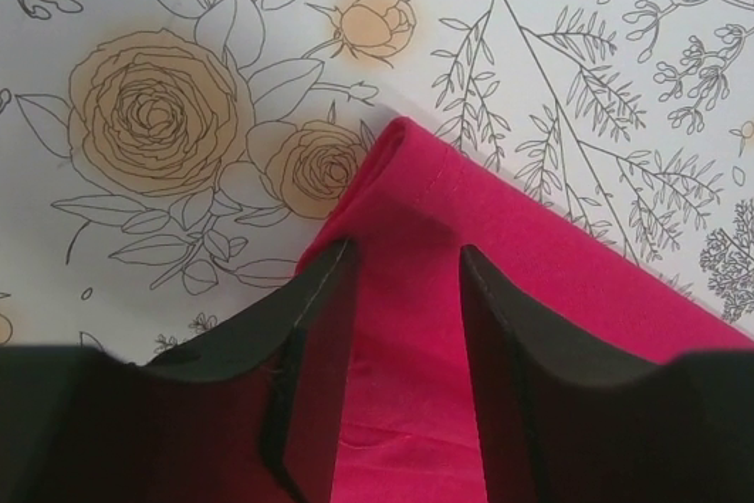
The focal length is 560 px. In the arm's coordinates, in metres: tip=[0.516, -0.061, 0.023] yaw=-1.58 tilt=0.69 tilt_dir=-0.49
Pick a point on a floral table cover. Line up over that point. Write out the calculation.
Floral table cover: pixel (628, 23)
Spot straight below the gripper: (396, 249)
Offset right in the image: about 0.073 m
Offset up in the image: about 0.061 m
Image right, in the arm's axes = (cos(yaw), sin(yaw)) = (cos(-1.58), sin(-1.58)) = (-0.009, -1.000)
Image up, in the arm's axes = (-sin(yaw), cos(yaw)) = (1.000, -0.009)
Move = offset right * image right + offset up * image up = 0.073 * (-0.009, -1.000) + 0.061 * (1.000, -0.009) = (0.060, -0.074) m
New position = tip + move = (0.516, -0.061) + (0.060, -0.074) = (0.576, -0.135) m
Distance to move = sqrt(0.060^2 + (-0.074)^2) = 0.095 m
Lined up before the move (within 0.02 m)? 0.095 >= 0.02, so no
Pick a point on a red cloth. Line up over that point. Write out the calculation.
Red cloth: pixel (416, 203)
Spot straight below the gripper: (396, 249)
Offset right in the image: about 0.005 m
Offset up in the image: about 0.013 m
Image right, in the arm's axes = (cos(yaw), sin(yaw)) = (cos(-1.58), sin(-1.58)) = (-0.009, -1.000)
Image up, in the arm's axes = (-sin(yaw), cos(yaw)) = (1.000, -0.009)
Move = offset right * image right + offset up * image up = 0.005 * (-0.009, -1.000) + 0.013 * (1.000, -0.009) = (0.013, -0.005) m
New position = tip + move = (0.516, -0.061) + (0.013, -0.005) = (0.529, -0.066) m
Distance to move = sqrt(0.013^2 + (-0.005)^2) = 0.014 m
Lined up before the move (within 0.02 m)? 0.014 < 0.02, so yes
